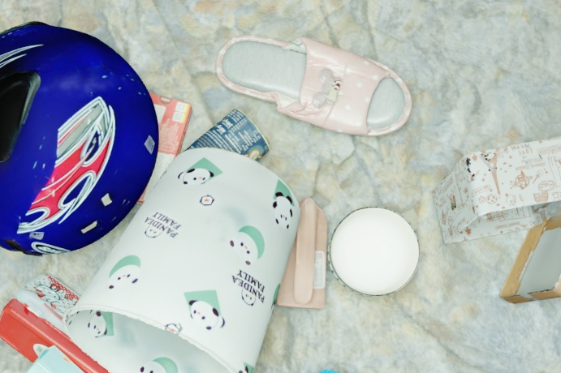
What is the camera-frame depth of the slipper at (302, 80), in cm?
100.2
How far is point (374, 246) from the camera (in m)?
0.95
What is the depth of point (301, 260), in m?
0.95
